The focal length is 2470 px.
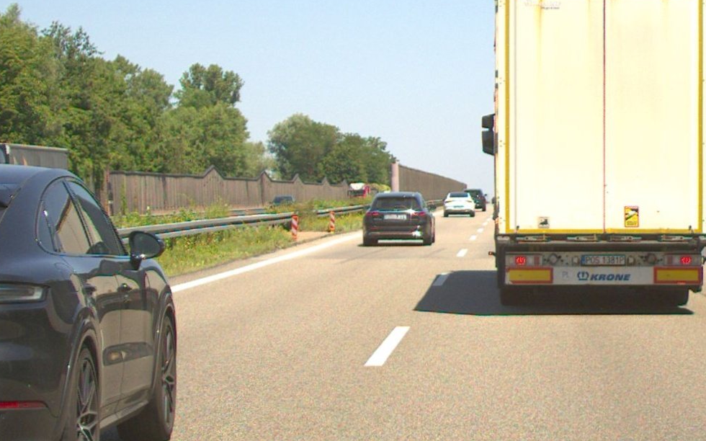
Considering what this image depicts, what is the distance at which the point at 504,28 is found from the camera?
27889 millimetres

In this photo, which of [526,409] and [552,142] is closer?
[526,409]

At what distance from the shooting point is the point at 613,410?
16.8 m

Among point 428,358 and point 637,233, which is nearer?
point 428,358

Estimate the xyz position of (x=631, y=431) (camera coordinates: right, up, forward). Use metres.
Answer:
(1.74, -1.31, 15.36)

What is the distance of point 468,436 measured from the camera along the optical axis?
15.0m

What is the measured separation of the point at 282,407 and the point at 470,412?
55.3 inches

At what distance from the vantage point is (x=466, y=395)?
1804 cm

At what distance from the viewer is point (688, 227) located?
1099 inches

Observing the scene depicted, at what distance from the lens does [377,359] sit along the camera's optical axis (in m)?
21.6

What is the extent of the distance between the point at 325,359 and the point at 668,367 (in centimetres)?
312

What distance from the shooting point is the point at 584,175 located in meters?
27.8

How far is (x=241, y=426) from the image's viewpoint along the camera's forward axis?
624 inches

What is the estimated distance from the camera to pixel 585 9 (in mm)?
27778

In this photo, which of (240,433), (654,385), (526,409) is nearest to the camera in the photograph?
(240,433)

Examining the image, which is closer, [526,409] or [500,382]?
[526,409]

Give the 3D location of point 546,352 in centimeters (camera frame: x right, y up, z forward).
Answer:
(178, -120, 2263)

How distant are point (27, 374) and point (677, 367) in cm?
1109

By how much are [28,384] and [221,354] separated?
1208cm

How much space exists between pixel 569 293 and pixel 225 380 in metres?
11.6

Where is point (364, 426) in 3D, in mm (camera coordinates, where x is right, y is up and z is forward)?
(77, -1302, 15724)

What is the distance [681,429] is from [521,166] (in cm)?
1253

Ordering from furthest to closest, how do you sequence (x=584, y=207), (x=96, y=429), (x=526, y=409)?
(x=584, y=207), (x=526, y=409), (x=96, y=429)
